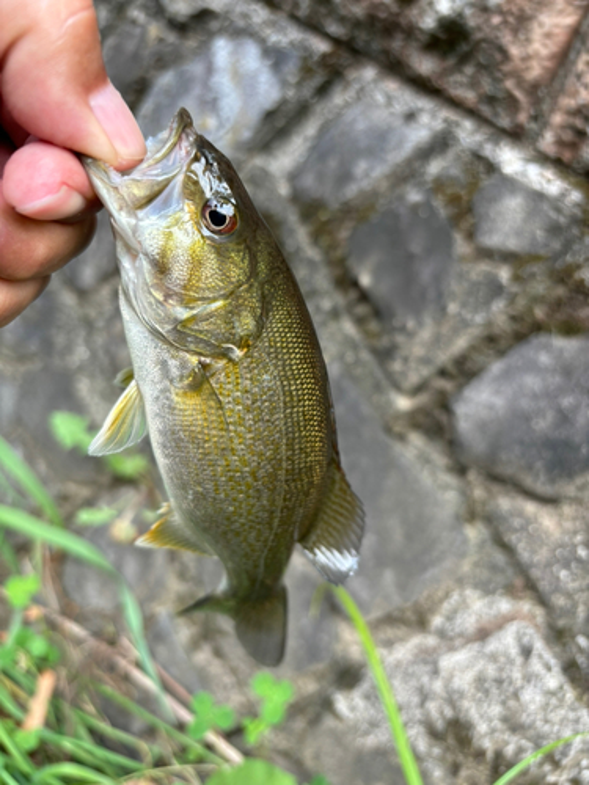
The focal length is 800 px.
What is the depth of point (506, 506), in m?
0.465
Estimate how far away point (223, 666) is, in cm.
53.9
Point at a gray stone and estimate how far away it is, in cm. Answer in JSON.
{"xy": [396, 509], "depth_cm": 49.5}
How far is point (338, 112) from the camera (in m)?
0.469
